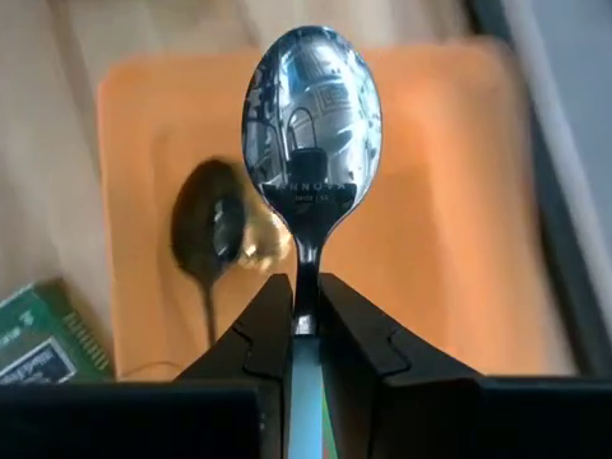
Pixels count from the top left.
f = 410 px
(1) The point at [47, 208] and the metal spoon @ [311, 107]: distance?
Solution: 197 mm.
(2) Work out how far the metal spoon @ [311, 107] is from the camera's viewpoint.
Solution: 88 mm.
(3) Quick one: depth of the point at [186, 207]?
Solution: 219 mm.
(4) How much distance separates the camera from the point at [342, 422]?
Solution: 81 mm.
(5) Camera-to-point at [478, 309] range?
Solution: 264 mm.
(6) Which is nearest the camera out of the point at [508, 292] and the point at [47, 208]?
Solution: The point at [47, 208].
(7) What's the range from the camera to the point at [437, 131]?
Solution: 263 mm.
